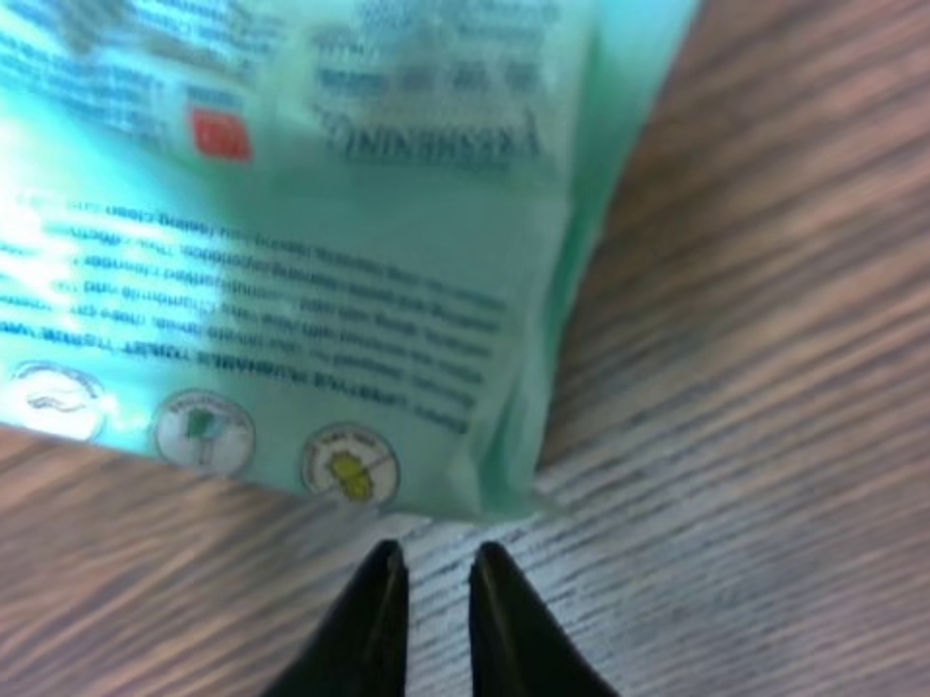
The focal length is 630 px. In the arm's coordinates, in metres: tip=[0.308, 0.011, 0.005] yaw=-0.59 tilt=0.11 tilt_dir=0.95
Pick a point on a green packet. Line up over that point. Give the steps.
Green packet: at (212, 221)
Going straight down, the gripper lands at: (435, 516)
Gap right in the image ≈ -0.030 m
Gap up in the image ≈ 0.051 m
Image right, in the arm's axes = (cos(yaw), sin(yaw)) = (cos(-0.59), sin(-0.59)) = (0.831, -0.556)
Image up, in the arm's axes = (-sin(yaw), cos(yaw)) = (0.556, 0.831)
Move = gap right · image right + gap up · image up = -0.030 · (0.831, -0.556) + 0.051 · (0.556, 0.831) = (0.003, 0.059) m
New position = tip + move = (0.308, 0.011) + (0.003, 0.059) = (0.311, 0.070) m
Length of the move = √(0.003² + 0.059²) = 0.059 m
Already lined up (within 0.02 m)? 0.059 ≥ 0.02, so no
